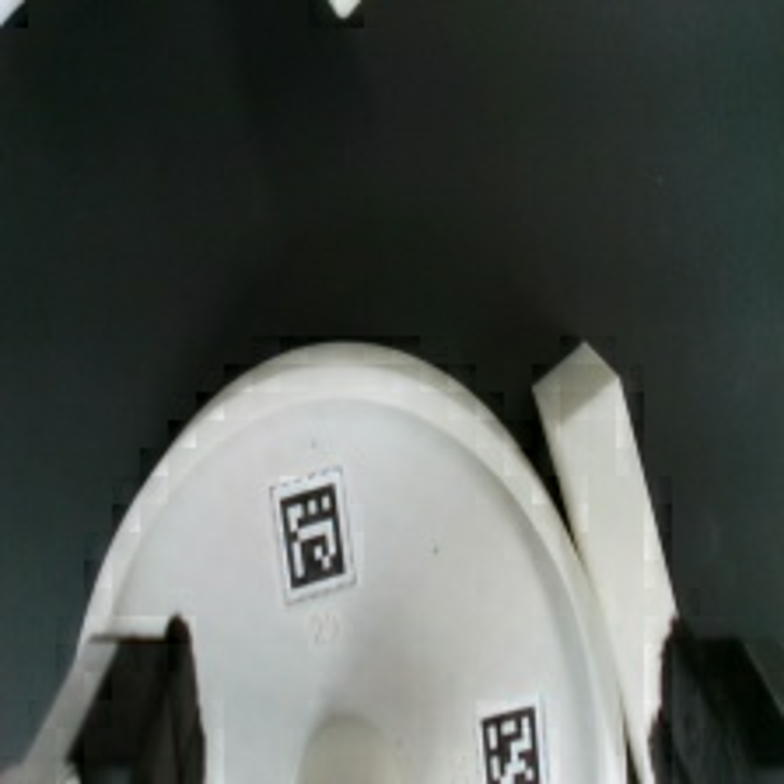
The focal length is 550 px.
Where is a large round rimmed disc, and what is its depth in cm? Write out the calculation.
Position in the image: (344, 533)
Edges: (106, 563), (575, 563)
Apparent size = 575 − 106 = 469 px
Real size ≈ 15.8 cm
Distance from the camera = focal length × real size ÷ apparent size = 550 × 15.8 ÷ 469 = 18.5 cm
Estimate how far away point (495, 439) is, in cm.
18.2
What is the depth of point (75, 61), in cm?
18.3
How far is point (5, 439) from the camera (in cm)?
19.9
